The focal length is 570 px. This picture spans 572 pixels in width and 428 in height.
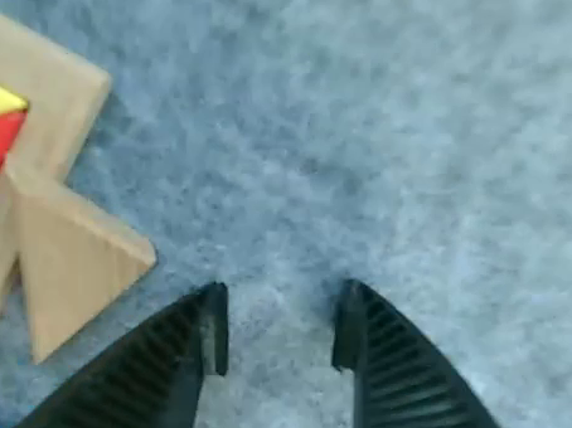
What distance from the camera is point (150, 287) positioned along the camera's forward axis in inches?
4.65

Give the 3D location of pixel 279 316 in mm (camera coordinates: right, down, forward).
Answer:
(-1, 22, 121)

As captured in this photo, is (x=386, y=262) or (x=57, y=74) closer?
(x=57, y=74)

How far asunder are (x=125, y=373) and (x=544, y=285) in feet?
0.28

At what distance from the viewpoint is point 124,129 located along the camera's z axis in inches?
4.29

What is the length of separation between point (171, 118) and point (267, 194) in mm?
24

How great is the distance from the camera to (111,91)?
0.351 feet

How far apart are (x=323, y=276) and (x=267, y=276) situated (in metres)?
0.01

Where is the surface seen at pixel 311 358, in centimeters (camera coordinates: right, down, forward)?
(0.6, 3.1, 12.5)

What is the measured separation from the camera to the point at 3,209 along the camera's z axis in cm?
10.3

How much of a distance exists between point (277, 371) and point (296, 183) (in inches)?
1.67

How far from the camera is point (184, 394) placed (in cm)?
9.8

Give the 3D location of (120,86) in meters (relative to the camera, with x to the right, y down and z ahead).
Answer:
(-0.032, -0.024, 0.107)

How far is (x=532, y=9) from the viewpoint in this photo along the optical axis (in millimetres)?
108

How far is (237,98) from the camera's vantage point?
0.356ft

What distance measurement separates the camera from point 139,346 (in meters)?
0.10

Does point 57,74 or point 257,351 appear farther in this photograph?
point 257,351

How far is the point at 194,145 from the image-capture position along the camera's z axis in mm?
111

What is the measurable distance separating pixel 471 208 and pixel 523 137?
0.02 meters

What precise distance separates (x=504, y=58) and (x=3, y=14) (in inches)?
3.72
